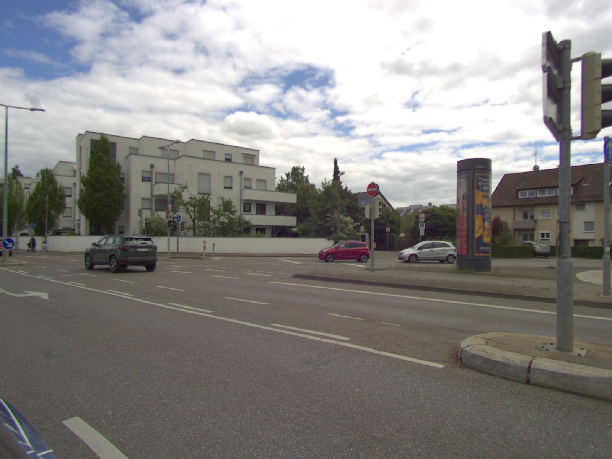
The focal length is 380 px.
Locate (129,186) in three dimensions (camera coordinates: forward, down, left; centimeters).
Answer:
(4067, -434, 1847)

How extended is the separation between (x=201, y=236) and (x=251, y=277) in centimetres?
2499

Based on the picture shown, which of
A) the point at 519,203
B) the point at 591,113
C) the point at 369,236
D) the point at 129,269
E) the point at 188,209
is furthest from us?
the point at 369,236

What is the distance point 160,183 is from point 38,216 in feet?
61.6

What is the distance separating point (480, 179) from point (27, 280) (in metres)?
17.7

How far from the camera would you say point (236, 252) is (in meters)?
37.5

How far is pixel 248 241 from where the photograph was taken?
37.5 m

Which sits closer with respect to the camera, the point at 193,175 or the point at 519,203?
the point at 193,175

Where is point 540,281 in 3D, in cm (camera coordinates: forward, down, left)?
(1315, 178, -823)

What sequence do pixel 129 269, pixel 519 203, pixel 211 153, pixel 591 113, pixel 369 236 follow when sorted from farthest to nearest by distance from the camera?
1. pixel 369 236
2. pixel 519 203
3. pixel 211 153
4. pixel 129 269
5. pixel 591 113

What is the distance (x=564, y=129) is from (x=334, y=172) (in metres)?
61.0

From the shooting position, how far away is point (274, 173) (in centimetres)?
4799

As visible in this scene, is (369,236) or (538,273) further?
(369,236)

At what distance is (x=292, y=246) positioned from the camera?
122ft

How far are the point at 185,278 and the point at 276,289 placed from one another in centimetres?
527

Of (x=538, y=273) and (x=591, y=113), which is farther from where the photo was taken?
(x=538, y=273)

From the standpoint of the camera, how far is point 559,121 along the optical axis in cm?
449

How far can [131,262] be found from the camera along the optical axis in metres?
15.5

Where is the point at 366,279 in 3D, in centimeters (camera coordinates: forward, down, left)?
(1303, 167, -206)

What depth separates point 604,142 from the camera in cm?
897

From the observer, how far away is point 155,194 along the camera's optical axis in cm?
4124

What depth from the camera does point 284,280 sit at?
47.5 ft

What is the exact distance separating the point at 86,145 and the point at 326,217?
26.2 m
